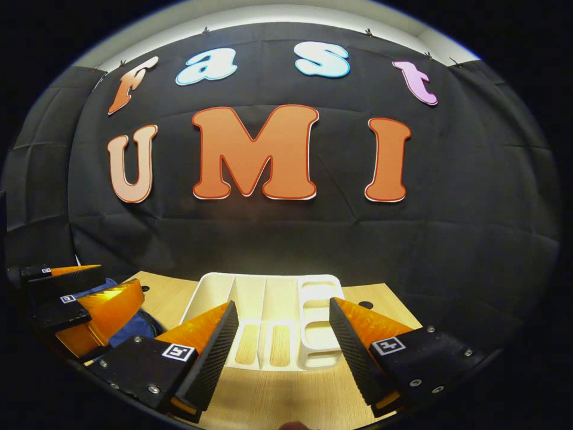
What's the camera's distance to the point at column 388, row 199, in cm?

54.8 centimeters

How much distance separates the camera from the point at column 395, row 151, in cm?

51.1 centimeters

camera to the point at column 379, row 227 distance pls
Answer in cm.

57.6 centimeters

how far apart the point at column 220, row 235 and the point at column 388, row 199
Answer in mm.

559 millimeters

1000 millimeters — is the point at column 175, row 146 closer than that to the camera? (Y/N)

Y

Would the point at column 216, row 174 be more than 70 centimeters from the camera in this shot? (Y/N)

N

